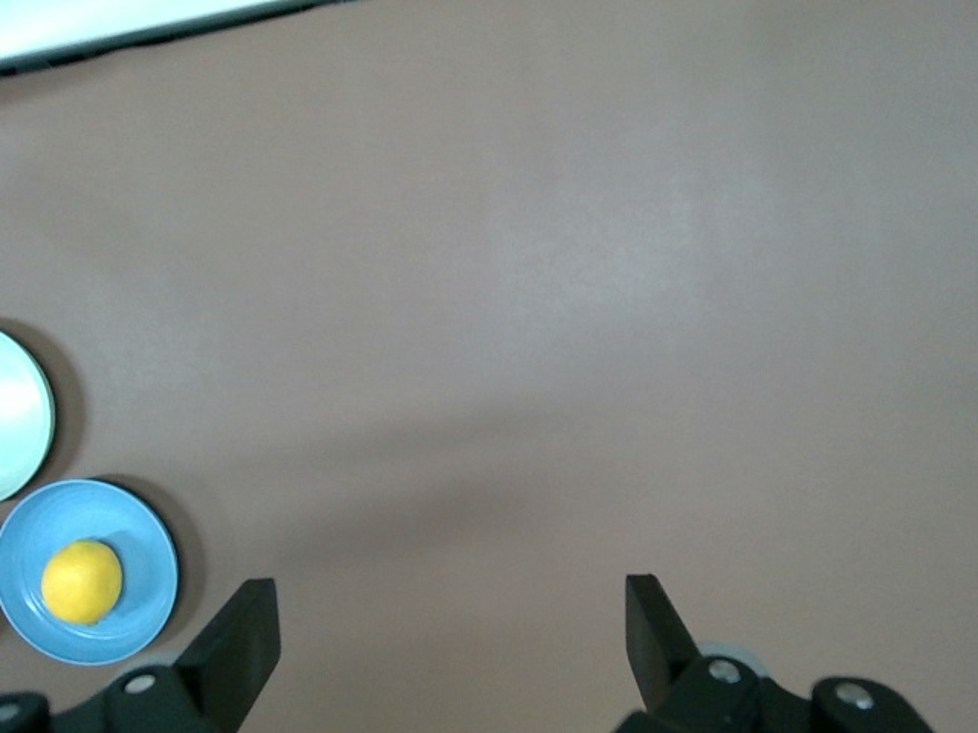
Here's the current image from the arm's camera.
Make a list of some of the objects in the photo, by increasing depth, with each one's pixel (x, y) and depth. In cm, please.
1. yellow lemon: [81, 584], 58.0 cm
2. blue plate: [26, 403], 62.3 cm
3. blue plate: [55, 515], 62.8 cm

